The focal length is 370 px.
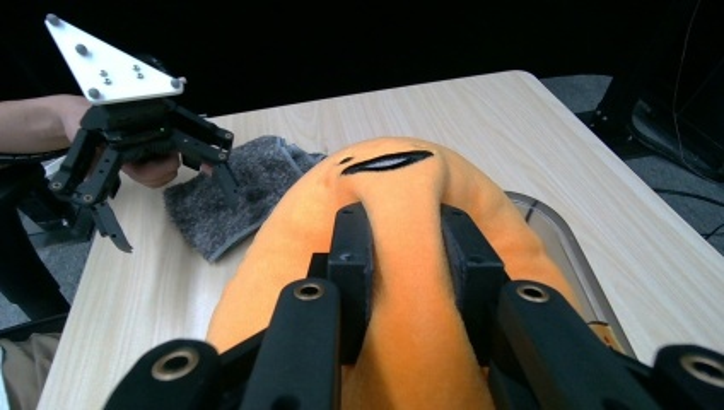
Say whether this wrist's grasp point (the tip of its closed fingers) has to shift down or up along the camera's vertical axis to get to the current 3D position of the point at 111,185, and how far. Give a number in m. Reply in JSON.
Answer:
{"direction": "up", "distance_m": 0.023}

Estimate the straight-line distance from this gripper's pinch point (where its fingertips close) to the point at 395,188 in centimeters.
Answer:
1.2

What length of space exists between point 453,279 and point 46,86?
4.501 feet

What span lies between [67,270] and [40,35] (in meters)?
0.693

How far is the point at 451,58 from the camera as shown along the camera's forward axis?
1227 millimetres

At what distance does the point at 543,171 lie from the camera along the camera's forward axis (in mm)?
433

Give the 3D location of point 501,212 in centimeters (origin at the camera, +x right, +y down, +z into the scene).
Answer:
(5.3, 0.3, 14.0)

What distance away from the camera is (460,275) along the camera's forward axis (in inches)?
3.26

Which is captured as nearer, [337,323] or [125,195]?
[337,323]

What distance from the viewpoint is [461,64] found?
125.3cm

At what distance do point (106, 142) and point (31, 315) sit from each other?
440 mm

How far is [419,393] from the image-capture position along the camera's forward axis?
0.249 ft

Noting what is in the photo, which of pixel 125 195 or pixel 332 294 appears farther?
pixel 125 195

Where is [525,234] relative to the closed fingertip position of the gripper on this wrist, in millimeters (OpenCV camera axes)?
(49, 4, 19)

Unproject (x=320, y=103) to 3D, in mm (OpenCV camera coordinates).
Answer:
(-61, -150, 546)

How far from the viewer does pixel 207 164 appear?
33.9 cm

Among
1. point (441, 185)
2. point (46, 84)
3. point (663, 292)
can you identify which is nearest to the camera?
point (441, 185)

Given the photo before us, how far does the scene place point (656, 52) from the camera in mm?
1261

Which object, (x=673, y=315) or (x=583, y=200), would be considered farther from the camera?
(x=583, y=200)

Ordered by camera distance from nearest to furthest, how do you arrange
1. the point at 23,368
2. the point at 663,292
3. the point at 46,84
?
1. the point at 663,292
2. the point at 23,368
3. the point at 46,84

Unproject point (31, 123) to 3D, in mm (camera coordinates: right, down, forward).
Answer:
(-319, -78, 356)

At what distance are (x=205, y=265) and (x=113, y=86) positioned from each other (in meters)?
0.178

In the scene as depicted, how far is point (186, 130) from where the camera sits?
0.334 m

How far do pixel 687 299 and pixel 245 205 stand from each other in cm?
41.7

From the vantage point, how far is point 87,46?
259mm

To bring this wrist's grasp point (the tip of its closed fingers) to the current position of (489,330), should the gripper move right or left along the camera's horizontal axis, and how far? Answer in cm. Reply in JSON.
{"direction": "right", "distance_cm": 1.9}

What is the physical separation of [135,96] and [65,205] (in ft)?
4.379
